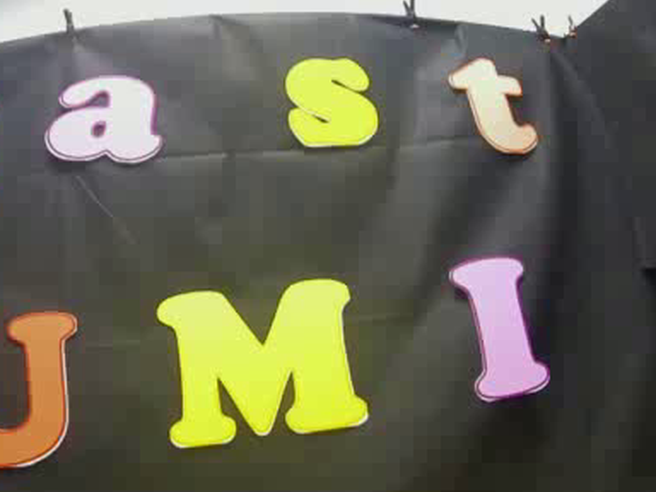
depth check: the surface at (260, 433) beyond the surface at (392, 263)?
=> no
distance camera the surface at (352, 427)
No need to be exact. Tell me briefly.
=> Approximately 86 cm.
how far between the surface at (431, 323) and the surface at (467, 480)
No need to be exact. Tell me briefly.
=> Looks like 32 cm.
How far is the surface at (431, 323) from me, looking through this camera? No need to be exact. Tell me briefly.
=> About 95 cm.
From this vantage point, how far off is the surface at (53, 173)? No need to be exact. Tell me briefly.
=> 90 cm or so.
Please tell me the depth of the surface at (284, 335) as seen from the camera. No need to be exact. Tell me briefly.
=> 91 cm.
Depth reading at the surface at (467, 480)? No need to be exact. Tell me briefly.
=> That's 86 cm.
